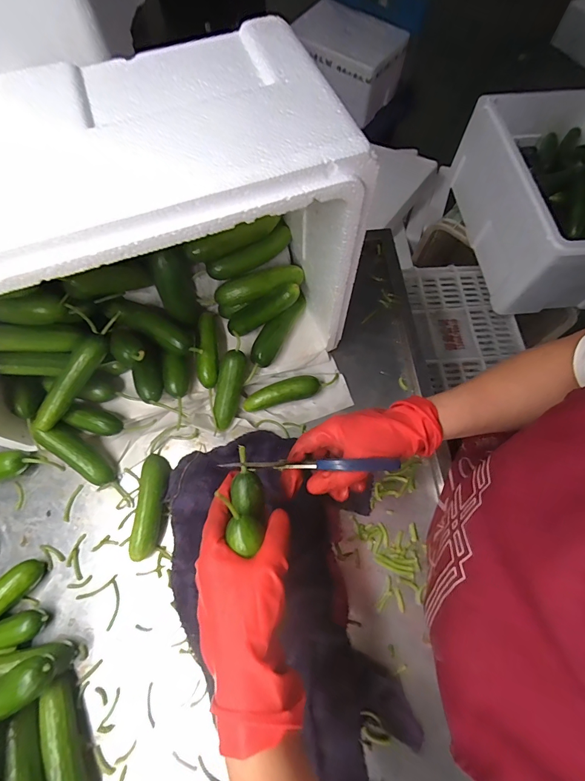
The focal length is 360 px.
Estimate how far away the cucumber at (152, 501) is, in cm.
43.5
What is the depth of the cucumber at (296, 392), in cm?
48.3
